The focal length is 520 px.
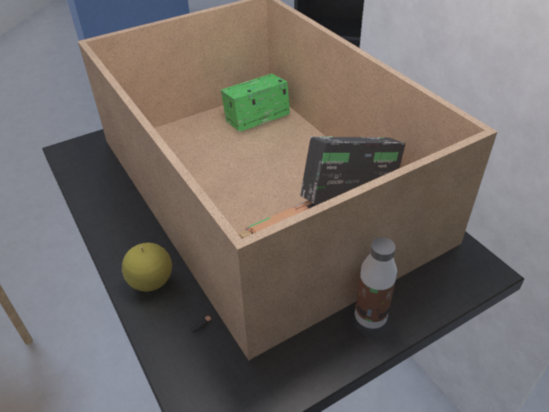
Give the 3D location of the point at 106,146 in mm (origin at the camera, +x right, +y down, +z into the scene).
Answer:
(-345, -122, 1069)

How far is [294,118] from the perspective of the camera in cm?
112.6

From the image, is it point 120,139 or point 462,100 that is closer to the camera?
point 120,139

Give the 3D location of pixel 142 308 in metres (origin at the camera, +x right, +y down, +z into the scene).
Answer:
(-0.195, 0.151, 0.767)

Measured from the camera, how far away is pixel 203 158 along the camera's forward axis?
102.9 centimetres

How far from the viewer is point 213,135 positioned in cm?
108.6

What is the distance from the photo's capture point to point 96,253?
851mm

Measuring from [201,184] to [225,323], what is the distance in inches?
12.40

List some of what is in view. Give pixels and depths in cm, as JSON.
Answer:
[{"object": "bottle", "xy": [377, 284], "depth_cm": 66.8}, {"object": "box", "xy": [346, 164], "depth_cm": 77.9}]

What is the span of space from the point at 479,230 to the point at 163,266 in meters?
0.81

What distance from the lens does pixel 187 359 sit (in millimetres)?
704

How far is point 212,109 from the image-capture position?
1159 millimetres

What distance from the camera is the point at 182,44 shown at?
1033mm

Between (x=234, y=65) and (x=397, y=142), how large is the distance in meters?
0.46

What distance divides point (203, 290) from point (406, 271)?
314 millimetres

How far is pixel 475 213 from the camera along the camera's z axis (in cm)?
123.5

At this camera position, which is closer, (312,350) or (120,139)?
(312,350)

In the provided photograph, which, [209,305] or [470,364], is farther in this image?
[470,364]
